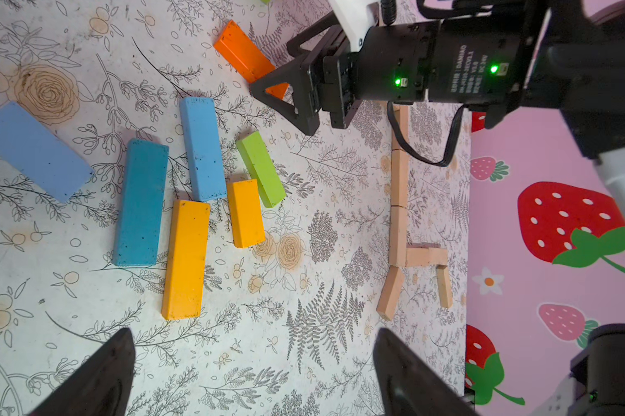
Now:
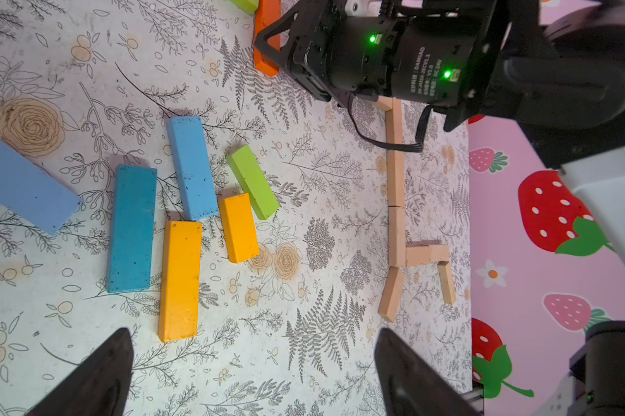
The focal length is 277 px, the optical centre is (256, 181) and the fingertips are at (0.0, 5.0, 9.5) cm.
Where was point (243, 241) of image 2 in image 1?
[249, 227]
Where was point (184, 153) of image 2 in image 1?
[196, 133]
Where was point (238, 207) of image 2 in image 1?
[246, 193]
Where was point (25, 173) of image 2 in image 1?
[39, 139]
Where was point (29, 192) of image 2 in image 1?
[42, 157]
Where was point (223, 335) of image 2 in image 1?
[225, 319]
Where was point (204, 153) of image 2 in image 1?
[215, 136]
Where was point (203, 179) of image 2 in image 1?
[214, 161]
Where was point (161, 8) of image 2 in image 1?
out of view
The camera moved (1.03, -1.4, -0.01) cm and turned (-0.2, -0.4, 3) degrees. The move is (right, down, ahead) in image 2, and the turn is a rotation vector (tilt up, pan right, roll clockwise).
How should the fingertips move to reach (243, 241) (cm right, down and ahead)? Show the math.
In image 1: (249, 227)
Lens distortion: small, but non-square pixels can throw off triangulation
Depth by eye ≈ 26.9 cm
Right of the camera ≈ -1.3 cm
Down from the camera ≈ 5.5 cm
Offset = (right, down, depth) - fingertips = (-1.3, 5.5, 26.9) - (0.0, 5.0, 9.5) = (-1.3, 0.5, 17.4) cm
Between the fingers? no
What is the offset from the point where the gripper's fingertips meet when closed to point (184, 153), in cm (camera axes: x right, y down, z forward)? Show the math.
In image 1: (196, 133)
Lens distortion: small, but non-square pixels can throw off triangulation
Depth by eye ≈ 24.3 cm
Right of the camera ≈ -6.4 cm
Down from the camera ≈ -2.3 cm
Offset = (right, down, depth) - fingertips = (-6.4, -2.3, 24.3) - (0.0, 5.0, 9.5) = (-6.4, -7.3, 14.8) cm
Between the fingers? no
